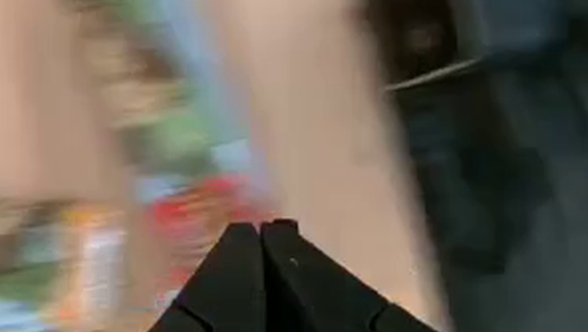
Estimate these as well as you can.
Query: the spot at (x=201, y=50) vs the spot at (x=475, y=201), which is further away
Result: spot at (x=475, y=201)
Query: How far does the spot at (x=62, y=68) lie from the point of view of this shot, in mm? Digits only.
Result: 187
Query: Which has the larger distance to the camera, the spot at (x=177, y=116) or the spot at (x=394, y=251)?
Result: spot at (x=394, y=251)
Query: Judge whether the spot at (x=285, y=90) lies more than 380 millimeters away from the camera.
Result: No
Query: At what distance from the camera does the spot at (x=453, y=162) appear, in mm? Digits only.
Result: 218
